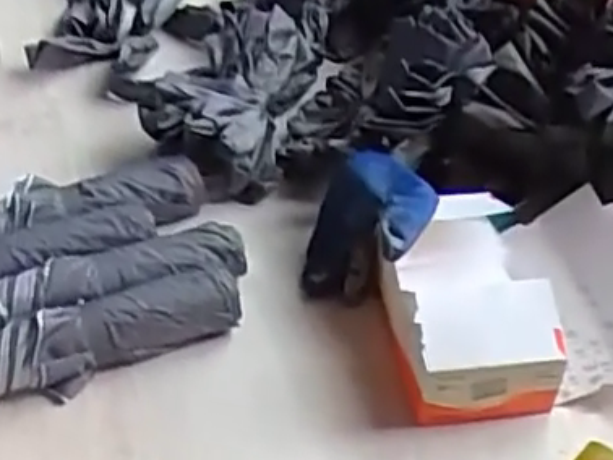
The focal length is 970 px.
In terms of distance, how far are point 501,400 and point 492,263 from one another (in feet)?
0.412

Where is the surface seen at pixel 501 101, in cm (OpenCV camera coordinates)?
(19.3, -12.7, 95.7)

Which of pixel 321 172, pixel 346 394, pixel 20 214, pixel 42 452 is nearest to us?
pixel 42 452

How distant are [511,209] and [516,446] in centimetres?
21.2

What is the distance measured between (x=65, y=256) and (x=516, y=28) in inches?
21.23

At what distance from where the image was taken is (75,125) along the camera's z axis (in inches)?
42.13

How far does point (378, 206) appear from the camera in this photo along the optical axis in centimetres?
81.2

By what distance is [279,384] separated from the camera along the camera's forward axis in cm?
79.1

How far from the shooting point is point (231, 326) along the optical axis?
802mm

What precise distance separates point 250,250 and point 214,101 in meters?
0.187

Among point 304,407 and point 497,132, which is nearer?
point 304,407

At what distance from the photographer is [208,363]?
0.804m

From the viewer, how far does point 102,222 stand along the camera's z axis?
859 millimetres

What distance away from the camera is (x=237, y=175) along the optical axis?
3.095 feet

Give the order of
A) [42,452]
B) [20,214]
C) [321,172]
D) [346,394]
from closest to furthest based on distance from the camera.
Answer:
[42,452], [346,394], [20,214], [321,172]

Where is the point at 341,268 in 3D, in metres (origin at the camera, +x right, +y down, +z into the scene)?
(0.031, 0.033, 0.845)

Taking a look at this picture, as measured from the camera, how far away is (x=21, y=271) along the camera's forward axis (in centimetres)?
80.2

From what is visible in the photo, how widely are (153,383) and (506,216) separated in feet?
1.078

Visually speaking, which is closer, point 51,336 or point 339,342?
point 51,336

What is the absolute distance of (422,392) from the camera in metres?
0.716

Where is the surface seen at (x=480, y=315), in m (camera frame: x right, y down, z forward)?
(0.136, 0.066, 0.747)

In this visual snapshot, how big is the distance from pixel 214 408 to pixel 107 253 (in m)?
0.168

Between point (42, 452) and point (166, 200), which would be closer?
point (42, 452)
